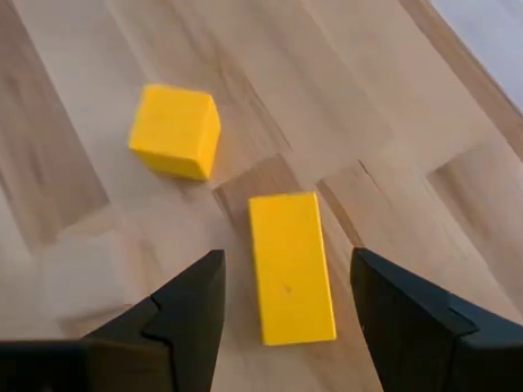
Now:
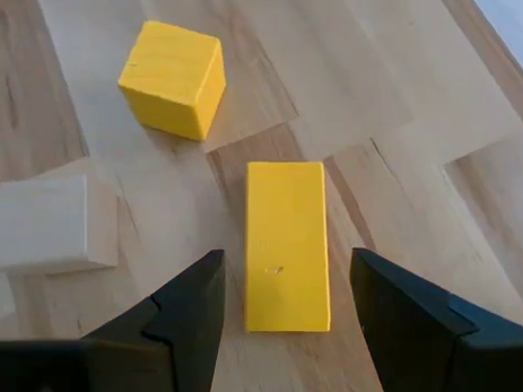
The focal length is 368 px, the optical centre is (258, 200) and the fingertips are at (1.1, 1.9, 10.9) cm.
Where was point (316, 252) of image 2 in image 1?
[317, 271]
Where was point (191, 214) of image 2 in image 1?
[205, 246]
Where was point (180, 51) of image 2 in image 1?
[179, 112]
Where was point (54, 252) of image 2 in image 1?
[96, 301]
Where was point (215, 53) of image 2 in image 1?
[209, 108]
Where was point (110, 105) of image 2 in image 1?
[121, 156]
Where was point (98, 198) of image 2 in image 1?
[126, 246]
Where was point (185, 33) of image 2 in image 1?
[183, 94]
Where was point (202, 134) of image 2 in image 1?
[206, 176]
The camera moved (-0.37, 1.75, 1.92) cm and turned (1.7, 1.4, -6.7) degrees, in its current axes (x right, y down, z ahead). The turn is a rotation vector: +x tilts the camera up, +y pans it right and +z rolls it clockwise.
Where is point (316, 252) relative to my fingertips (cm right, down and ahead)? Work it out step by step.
In image 1: (317, 271)
Lens distortion: small
Corrected for the turn = (317, 271) rotated by (-1.7, -1.4, 6.7) degrees = (299, 288)
Shift in y = 288 − 252 = 36 px
Pixels from centre = 288 − 200 = 88 px
Depth = (focal length × move down − pixels from centre × move ahead) / shift = (368 × 1.75 − 88 × 1.92) / 36 = (644 − 168.96) / 36 = 475.04 / 36 = 13.2 cm
Right of the camera = (x − centre x) × depth / focal length = (316 − 258) × 13.2 / 368 = 2.1 cm
Down from the camera = (y − centre y) × depth / focal length = (252 − 200) × 13.2 / 368 = 1.9 cm
Offset = (right, down, depth) − fingertips = (2.1, 1.9, 13.2) − (1.1, 1.9, 10.9) = (1.0, 0.0, 2.3) cm
If I closed now, would that point be between the fingertips? no
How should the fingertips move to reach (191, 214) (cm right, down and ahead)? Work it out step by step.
In image 1: (205, 246)
Lens distortion: small
Corrected for the turn = (205, 246) rotated by (-1.7, -1.4, 6.7) degrees = (190, 250)
Shift in y = 250 − 214 = 36 px
Pixels from centre = 250 − 200 = 50 px
Depth = (focal length × move down − pixels from centre × move ahead) / shift = (368 × 1.75 − 50 × 1.92) / 36 = (644 − 96) / 36 = 548 / 36 = 15.2 cm
Right of the camera = (x − centre x) × depth / focal length = (191 − 258) × 15.2 / 368 = -2.8 cm
Down from the camera = (y − centre y) × depth / focal length = (214 − 200) × 15.2 / 368 = 0.6 cm
Offset = (right, down, depth) − fingertips = (-2.8, 0.6, 15.2) − (1.1, 1.9, 10.9) = (-3.9, -1.3, 4.3) cm
If I closed now, would that point be between the fingertips? no
